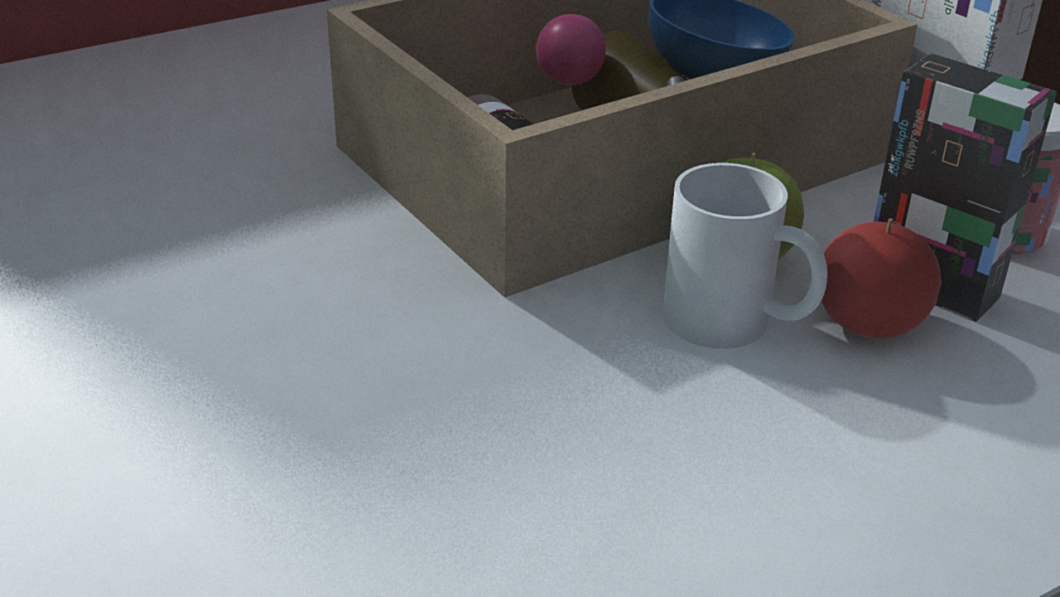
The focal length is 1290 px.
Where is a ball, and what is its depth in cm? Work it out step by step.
Position in the image: (570, 49)
Edge pixels: (570, 14), (570, 84)
Size in the image = 84 − 14 = 70 px
Actual size ≈ 5.5 cm
Depth = focal length × actual size ÷ size in the image = 1290 × 5.5 ÷ 70 = 101.4 cm
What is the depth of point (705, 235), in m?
0.81
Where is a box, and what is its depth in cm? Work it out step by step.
Position in the image: (964, 172)
Edge pixels: (884, 168), (1025, 207)
Size in the image = √((1025 − 884)² + (207 − 168)²) = 146 px
Actual size ≈ 9.4 cm
Depth = focal length × actual size ÷ size in the image = 1290 × 9.4 ÷ 146 = 83.1 cm
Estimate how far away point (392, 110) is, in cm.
95.9
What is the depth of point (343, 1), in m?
1.33
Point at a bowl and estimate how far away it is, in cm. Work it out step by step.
Position in the image: (718, 26)
Edge pixels: (653, 39), (794, 39)
Size in the image = 794 − 653 = 141 px
Actual size ≈ 12.1 cm
Depth = focal length × actual size ÷ size in the image = 1290 × 12.1 ÷ 141 = 110.7 cm
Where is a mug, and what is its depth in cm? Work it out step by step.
Position in the image: (731, 256)
Edge pixels: (740, 346), (757, 169)
Size in the image = √((757 − 740)² + (346 − 169)²) = 178 px
Actual size ≈ 11.7 cm
Depth = focal length × actual size ÷ size in the image = 1290 × 11.7 ÷ 178 = 84.8 cm
